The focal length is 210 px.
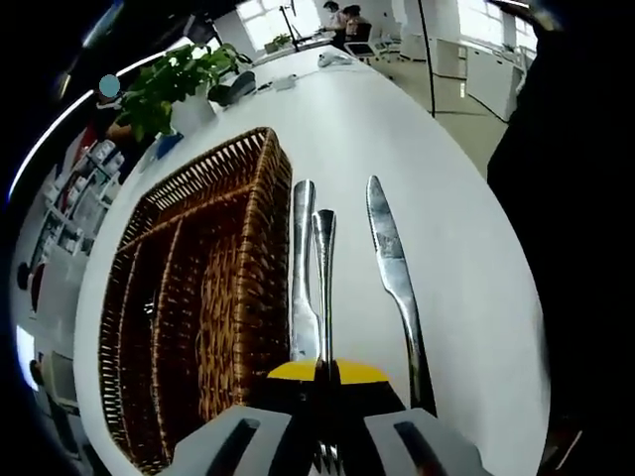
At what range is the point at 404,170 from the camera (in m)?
0.175

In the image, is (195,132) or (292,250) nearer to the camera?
(292,250)

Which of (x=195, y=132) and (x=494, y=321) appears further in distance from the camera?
(x=195, y=132)

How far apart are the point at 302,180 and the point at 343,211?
5.7cm

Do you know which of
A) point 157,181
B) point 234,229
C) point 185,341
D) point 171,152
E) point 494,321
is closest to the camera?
point 494,321

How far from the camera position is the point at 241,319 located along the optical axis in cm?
9.0

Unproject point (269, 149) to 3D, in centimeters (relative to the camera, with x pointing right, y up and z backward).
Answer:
(-5.1, 9.2, -15.5)

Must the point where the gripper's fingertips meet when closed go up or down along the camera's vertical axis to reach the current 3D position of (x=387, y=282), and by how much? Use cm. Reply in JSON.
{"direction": "up", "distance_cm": 3.4}

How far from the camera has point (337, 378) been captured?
0.274 feet

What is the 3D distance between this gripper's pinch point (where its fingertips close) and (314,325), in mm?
11

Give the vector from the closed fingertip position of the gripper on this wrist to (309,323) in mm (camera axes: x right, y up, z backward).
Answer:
(-11, 8, -5)

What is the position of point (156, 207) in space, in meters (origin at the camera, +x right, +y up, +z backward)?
(-0.276, 0.080, -0.241)

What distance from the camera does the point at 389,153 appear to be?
189 millimetres

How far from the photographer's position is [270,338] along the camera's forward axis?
110 mm

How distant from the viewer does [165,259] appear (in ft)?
0.623

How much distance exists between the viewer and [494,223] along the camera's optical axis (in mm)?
131

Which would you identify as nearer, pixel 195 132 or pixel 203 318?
pixel 203 318

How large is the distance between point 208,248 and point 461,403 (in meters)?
0.235

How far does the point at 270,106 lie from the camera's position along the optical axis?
0.342 m

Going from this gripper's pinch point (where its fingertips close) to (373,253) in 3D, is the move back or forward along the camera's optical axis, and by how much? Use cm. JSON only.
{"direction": "forward", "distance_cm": 2.1}

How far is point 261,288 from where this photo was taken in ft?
0.373

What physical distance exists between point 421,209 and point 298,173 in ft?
0.419

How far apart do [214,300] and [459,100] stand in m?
2.669

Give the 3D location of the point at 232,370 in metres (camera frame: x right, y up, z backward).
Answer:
(-0.070, -0.081, -0.123)

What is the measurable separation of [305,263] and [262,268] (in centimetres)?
3.9

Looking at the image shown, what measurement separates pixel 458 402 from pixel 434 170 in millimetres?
189

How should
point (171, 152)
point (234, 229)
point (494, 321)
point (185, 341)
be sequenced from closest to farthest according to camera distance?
point (494, 321) < point (185, 341) < point (234, 229) < point (171, 152)
